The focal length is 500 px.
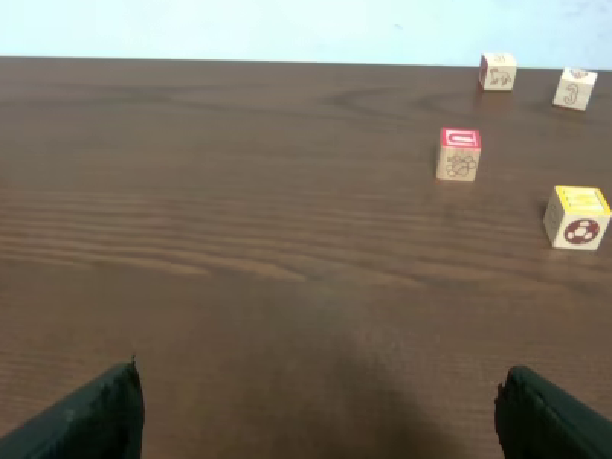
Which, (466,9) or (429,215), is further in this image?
(466,9)

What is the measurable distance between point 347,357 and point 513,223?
164mm

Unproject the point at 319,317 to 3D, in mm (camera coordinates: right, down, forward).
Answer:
(8, 50, 284)

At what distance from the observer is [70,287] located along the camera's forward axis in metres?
0.31

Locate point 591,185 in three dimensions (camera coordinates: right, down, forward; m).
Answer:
(0.222, -0.034, 0.375)

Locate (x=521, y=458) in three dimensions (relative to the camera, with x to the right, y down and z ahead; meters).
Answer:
(0.038, 0.041, 0.087)

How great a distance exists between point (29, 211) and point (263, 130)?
0.20 metres

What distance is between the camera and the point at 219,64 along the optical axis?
573 millimetres

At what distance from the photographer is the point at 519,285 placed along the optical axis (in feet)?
0.98

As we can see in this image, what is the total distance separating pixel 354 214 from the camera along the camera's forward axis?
0.35m

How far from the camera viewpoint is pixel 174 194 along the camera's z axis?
0.38m

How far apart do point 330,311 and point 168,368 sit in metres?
0.09

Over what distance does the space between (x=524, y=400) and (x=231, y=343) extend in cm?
20.5

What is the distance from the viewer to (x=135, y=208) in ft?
1.21

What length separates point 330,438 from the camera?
0.753 feet

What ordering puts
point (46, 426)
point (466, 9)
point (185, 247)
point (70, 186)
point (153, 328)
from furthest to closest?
point (466, 9) → point (70, 186) → point (185, 247) → point (153, 328) → point (46, 426)

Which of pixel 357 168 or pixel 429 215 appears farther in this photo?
pixel 357 168

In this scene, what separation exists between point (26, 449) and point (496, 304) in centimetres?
26.7

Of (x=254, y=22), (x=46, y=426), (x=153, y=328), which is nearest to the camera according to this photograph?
(x=46, y=426)

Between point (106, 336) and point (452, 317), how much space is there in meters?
0.19

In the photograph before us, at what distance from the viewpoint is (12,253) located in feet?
1.09

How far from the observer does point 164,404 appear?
24.6 centimetres

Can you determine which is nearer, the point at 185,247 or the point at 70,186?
the point at 185,247
